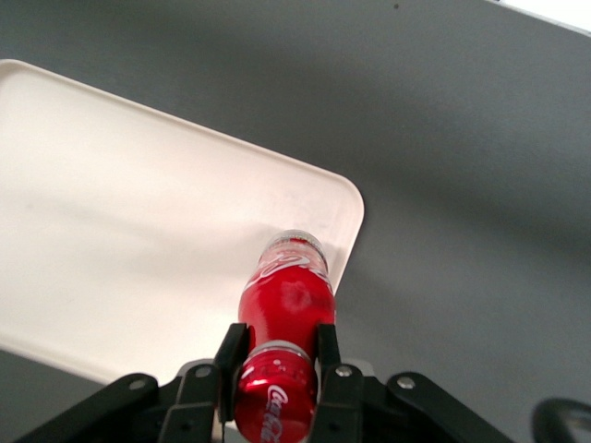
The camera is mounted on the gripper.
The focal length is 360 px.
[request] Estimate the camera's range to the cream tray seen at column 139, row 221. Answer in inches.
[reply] Roughly 13.2 in.
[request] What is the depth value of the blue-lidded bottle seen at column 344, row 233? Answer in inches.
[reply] Not in frame.
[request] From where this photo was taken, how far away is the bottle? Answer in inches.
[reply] Roughly 6.2 in.
